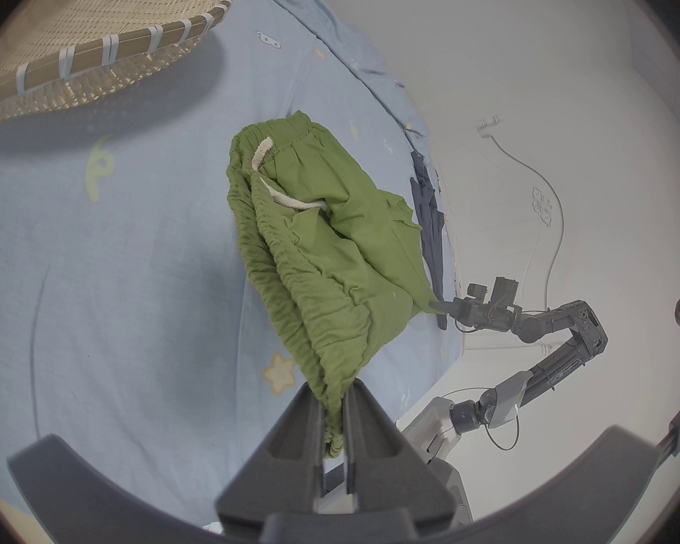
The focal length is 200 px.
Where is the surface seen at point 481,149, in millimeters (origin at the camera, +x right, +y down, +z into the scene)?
(892, -766, 1014)

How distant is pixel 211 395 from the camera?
116 millimetres

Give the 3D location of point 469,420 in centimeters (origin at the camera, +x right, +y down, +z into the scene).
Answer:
(32.7, 36.9, 38.6)

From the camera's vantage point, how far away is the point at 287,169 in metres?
0.174

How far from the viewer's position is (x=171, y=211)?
117 millimetres

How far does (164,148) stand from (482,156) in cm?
148.7

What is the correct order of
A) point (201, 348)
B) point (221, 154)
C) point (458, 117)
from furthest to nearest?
point (458, 117) → point (221, 154) → point (201, 348)

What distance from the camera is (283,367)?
170 mm

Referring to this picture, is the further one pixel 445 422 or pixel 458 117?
pixel 458 117

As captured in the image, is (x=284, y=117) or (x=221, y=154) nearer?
(x=221, y=154)

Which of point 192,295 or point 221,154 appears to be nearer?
point 192,295

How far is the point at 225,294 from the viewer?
0.142m

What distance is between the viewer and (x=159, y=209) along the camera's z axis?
0.110m

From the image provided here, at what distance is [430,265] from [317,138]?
1.697ft

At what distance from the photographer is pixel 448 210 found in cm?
110.5

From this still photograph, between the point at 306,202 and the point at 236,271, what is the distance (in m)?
0.090

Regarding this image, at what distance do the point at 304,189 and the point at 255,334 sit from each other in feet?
0.450

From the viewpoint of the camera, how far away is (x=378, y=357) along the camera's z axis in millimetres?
298

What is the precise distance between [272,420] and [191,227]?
174 mm

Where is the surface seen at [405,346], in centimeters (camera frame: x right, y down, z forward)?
(13.2, 14.8, 38.6)

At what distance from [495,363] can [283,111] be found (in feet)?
3.871

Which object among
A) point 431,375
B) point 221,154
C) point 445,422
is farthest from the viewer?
point 431,375

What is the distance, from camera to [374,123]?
1.584 ft
